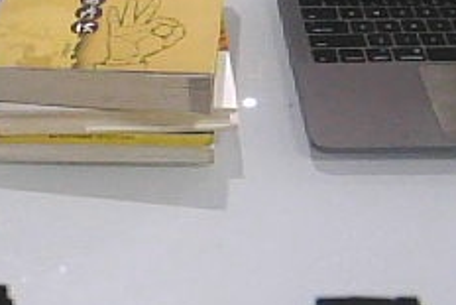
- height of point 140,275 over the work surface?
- Its height is 0 mm.
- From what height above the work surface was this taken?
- The camera is at 392 mm.
